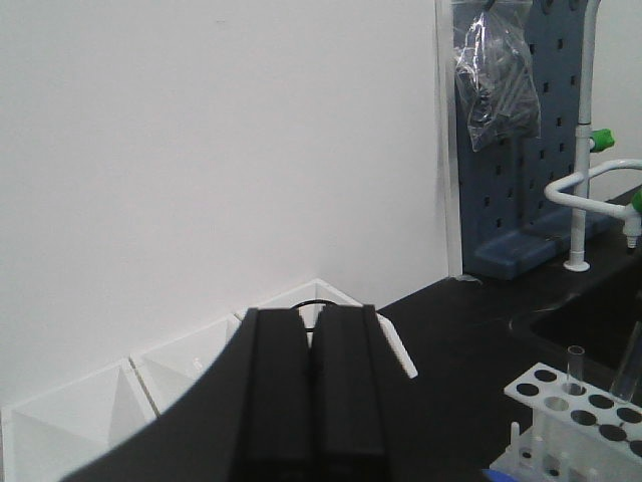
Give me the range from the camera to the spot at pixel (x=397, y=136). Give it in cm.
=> ~85.9 cm
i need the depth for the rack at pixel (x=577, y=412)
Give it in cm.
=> ~50.1 cm
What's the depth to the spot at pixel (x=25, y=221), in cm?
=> ~57.9 cm
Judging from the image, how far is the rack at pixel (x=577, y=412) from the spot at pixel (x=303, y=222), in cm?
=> ~44.6 cm
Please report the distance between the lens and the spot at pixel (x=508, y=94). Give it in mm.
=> ~856 mm
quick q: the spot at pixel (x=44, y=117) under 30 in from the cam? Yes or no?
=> Yes
